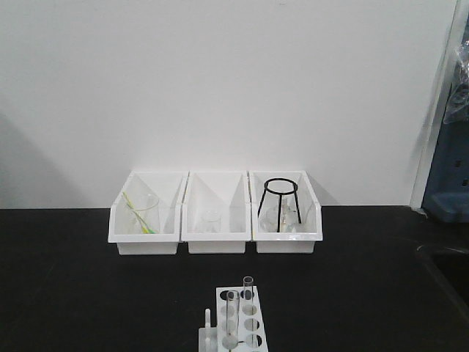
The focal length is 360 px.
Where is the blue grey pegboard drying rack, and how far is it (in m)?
(447, 197), 0.973 m
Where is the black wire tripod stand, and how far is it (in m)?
(281, 185), 0.981 m
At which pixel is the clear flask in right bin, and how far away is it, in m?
(282, 217), 0.898 m
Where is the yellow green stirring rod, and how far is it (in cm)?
(145, 226), 90.3 cm
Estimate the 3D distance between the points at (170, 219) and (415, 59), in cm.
73.3
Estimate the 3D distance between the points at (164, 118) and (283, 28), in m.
0.358
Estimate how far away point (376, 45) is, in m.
0.859
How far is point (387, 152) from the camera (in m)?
0.971
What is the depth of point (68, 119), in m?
0.923
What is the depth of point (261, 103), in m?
0.905
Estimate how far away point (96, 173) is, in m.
0.981
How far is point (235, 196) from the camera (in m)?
1.000
